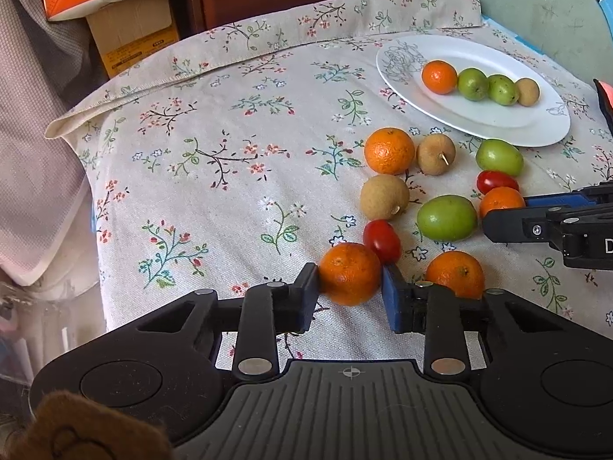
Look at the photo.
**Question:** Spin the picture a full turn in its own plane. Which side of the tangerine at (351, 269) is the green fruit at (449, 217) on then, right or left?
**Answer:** right

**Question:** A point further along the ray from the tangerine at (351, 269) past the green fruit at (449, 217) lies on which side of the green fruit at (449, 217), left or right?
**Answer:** right

